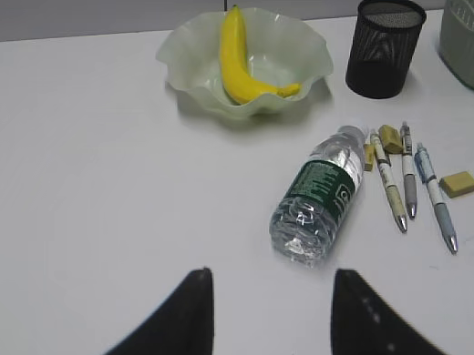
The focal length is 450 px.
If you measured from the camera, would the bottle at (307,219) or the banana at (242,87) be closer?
the bottle
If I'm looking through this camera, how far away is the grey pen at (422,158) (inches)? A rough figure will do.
20 inches
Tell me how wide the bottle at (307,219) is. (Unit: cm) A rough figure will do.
5 centimetres
